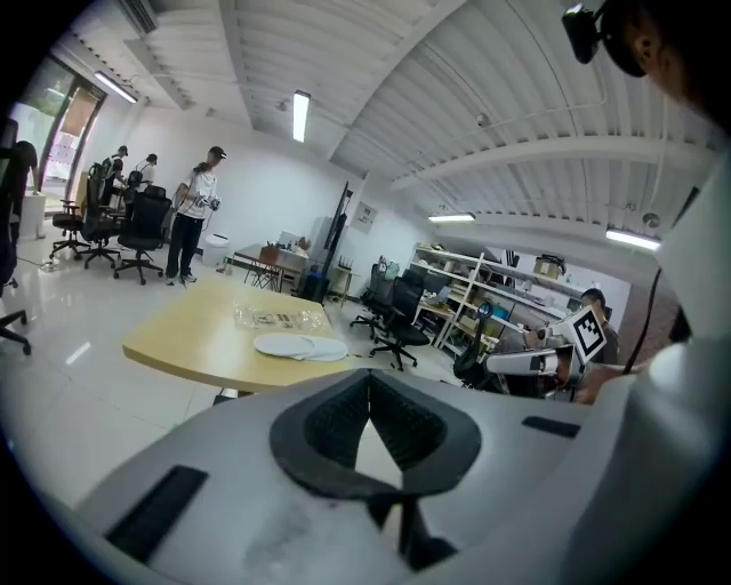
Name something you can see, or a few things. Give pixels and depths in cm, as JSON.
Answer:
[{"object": "slippers", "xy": [300, 344], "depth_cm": 50.1}]

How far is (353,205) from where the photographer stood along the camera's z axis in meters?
3.487

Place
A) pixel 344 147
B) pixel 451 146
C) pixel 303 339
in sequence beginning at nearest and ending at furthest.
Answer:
pixel 303 339 < pixel 451 146 < pixel 344 147

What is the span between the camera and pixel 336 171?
3244 mm

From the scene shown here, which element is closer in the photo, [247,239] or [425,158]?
[425,158]

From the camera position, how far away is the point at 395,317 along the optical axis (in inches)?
78.40

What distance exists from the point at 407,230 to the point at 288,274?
10.002 feet

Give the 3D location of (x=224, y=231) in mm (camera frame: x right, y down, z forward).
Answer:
(-2741, -1095, 2678)

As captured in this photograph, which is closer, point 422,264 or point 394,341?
point 394,341

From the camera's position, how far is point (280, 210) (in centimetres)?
303.0

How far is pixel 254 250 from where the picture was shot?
160.0 centimetres

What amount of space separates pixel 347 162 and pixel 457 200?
2.487 m

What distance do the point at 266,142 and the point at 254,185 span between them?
0.942 meters

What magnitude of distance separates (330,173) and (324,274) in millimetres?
2439

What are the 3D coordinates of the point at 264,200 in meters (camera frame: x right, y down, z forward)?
(-1.988, -1.702, 2.849)

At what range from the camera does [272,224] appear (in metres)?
3.044

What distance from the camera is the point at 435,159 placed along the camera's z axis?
2.236 meters

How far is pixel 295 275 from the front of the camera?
351.4 cm
